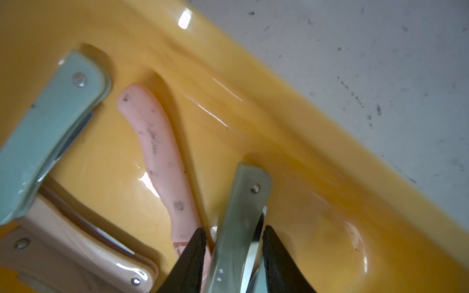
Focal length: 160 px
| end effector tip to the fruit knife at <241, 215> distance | 0.018 meters |
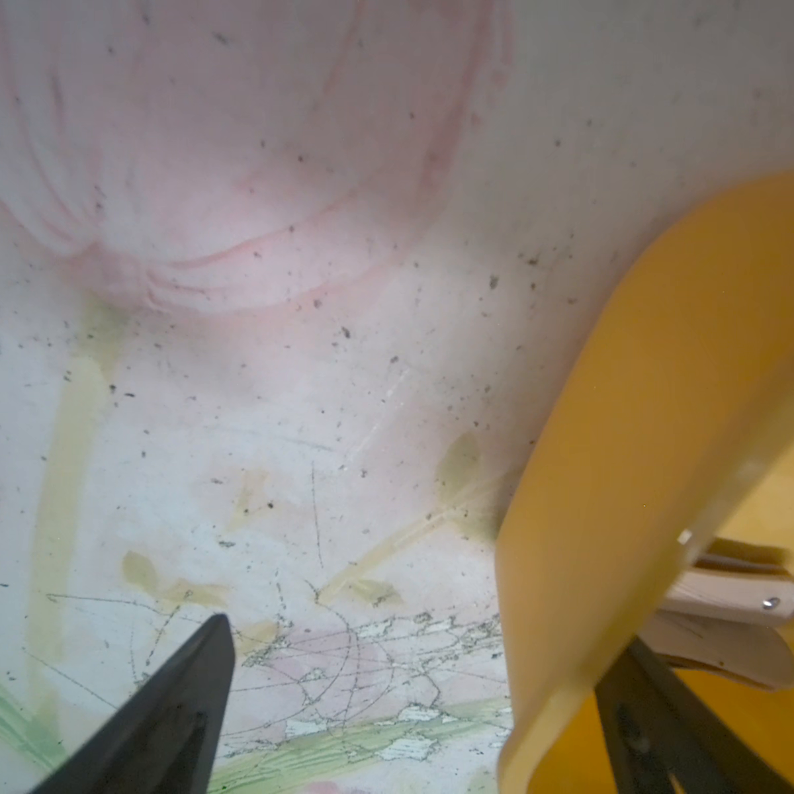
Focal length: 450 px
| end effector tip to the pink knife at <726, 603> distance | 0.118 meters |
